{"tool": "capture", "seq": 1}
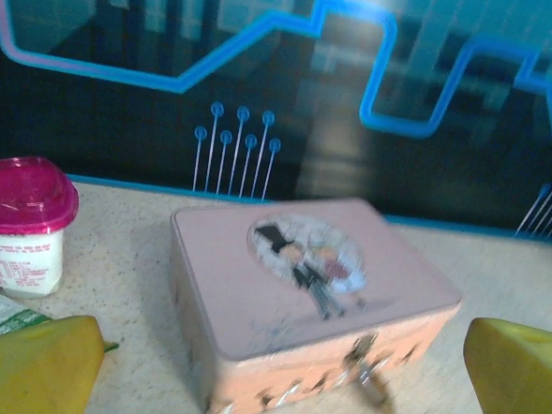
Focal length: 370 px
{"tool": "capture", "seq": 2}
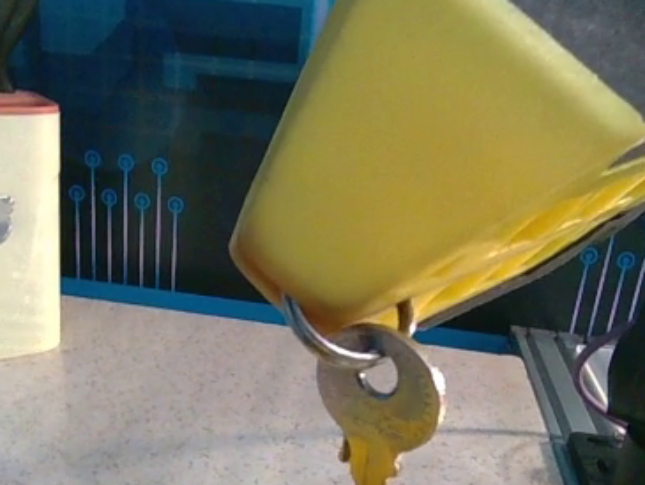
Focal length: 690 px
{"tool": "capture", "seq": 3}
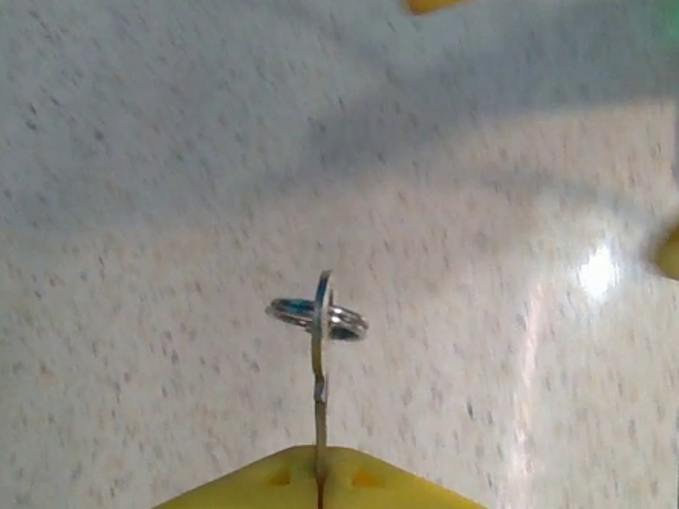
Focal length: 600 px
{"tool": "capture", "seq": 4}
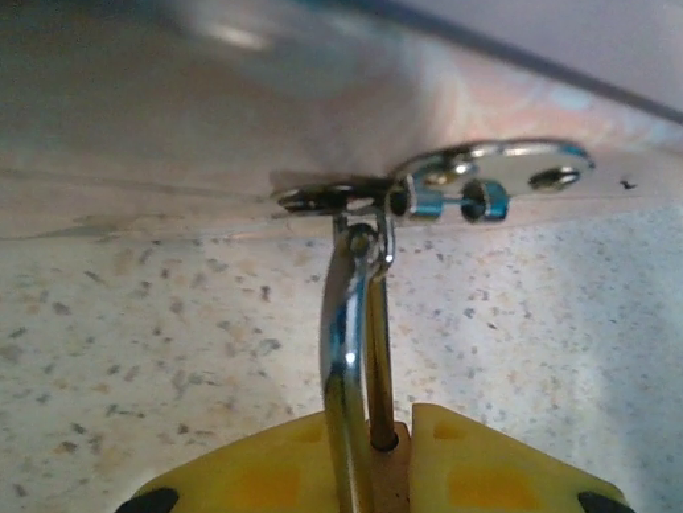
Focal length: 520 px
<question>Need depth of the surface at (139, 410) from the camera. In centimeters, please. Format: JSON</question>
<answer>{"estimate_cm": 9.9}</answer>
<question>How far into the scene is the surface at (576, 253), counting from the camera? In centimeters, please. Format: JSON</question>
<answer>{"estimate_cm": 20.4}</answer>
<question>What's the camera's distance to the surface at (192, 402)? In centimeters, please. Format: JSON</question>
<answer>{"estimate_cm": 10.5}</answer>
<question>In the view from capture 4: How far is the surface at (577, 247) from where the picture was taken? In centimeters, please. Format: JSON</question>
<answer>{"estimate_cm": 20.5}</answer>
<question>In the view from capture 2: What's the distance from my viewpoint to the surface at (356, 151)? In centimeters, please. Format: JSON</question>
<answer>{"estimate_cm": 7.0}</answer>
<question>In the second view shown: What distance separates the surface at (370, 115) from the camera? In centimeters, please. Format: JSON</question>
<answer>{"estimate_cm": 7.0}</answer>
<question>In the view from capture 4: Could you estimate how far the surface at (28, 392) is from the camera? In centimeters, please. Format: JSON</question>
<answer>{"estimate_cm": 8.9}</answer>
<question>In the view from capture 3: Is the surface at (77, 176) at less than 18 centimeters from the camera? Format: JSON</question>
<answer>{"estimate": false}</answer>
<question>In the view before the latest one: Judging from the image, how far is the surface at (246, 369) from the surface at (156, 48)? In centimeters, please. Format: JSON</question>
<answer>{"estimate_cm": 16.3}</answer>
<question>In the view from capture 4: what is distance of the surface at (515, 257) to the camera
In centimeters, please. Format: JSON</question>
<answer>{"estimate_cm": 17.8}</answer>
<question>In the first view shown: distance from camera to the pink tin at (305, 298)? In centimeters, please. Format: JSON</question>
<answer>{"estimate_cm": 30.2}</answer>
